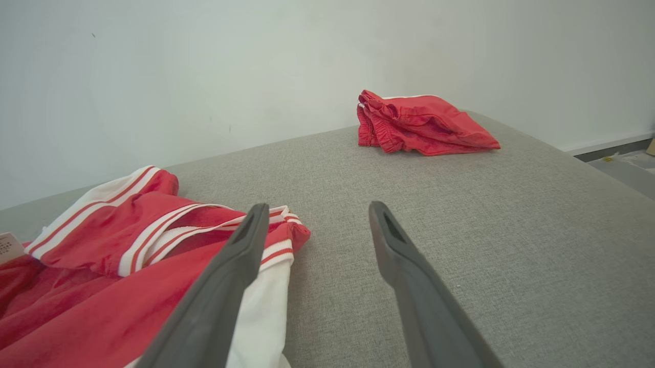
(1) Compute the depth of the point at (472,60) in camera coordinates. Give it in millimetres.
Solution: 575 millimetres
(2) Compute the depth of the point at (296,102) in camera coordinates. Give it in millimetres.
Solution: 581 millimetres
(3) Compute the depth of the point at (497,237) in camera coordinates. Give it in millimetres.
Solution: 205 millimetres
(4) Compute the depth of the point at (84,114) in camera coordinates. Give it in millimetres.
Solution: 534 millimetres
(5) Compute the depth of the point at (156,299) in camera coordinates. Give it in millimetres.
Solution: 177 millimetres
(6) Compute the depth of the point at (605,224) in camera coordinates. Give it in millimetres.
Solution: 200 millimetres
